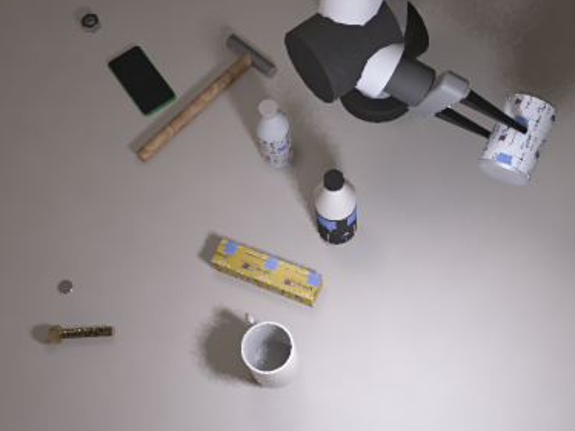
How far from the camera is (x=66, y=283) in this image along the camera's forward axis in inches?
49.86

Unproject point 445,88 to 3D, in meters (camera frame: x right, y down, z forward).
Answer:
(0.201, -0.162, 0.968)

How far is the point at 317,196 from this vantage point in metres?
1.132

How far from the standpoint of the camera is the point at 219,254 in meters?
1.223

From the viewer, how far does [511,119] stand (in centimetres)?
100.4

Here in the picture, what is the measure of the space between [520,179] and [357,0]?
0.327 m

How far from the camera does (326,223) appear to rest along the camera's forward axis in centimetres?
116.8

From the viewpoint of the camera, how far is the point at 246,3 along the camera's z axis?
1.471 m

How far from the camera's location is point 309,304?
3.937ft

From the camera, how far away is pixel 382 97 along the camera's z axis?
1.317m

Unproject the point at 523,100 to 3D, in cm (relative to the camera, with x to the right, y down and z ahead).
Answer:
(32.1, -15.6, 102.7)

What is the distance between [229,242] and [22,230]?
378mm

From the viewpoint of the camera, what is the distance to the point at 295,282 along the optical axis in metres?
1.192

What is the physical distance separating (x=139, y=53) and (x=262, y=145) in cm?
34.9

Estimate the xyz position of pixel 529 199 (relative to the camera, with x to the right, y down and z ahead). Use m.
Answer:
(0.404, -0.027, 1.256)

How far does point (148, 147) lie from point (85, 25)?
0.313 metres
